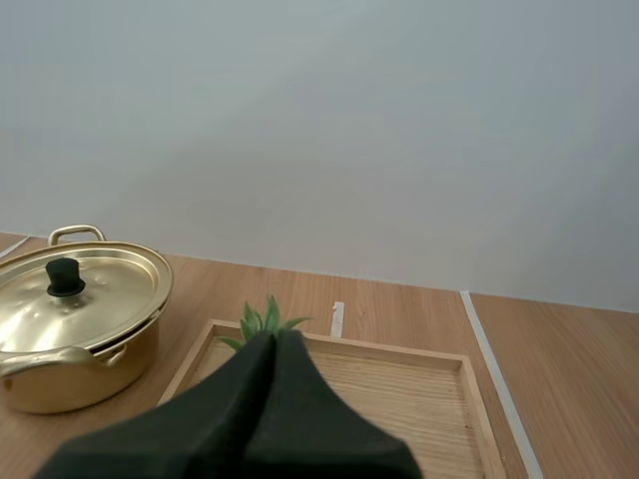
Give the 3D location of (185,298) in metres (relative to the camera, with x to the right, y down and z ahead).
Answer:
(-0.162, 0.066, 0.456)

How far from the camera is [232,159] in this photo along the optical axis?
0.466m

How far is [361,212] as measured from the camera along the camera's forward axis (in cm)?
48.1

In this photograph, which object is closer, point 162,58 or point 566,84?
point 566,84

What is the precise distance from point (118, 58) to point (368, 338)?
16.29 inches

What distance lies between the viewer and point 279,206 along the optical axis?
1.604 ft

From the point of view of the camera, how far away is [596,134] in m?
0.409

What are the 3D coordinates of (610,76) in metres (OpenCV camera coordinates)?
(0.289, -0.167, 0.383)

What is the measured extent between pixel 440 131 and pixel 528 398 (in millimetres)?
285

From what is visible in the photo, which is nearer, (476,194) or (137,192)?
(476,194)

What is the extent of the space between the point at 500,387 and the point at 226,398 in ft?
1.227

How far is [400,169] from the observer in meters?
0.450

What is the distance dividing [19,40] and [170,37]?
0.174 m

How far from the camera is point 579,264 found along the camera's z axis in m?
0.482

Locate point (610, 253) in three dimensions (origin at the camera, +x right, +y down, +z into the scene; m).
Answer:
(0.355, 0.013, 0.472)

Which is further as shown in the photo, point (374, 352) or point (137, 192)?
point (137, 192)

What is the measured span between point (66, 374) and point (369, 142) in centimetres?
35.7

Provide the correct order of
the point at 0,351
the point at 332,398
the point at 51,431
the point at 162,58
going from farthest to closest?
the point at 162,58 → the point at 51,431 → the point at 0,351 → the point at 332,398

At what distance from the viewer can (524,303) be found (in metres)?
0.504

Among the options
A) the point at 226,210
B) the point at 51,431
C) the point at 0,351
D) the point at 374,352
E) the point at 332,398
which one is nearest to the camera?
the point at 332,398

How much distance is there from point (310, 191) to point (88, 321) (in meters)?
0.273

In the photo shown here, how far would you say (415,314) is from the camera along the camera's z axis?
46.6 centimetres

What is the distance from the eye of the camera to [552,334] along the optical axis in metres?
0.451
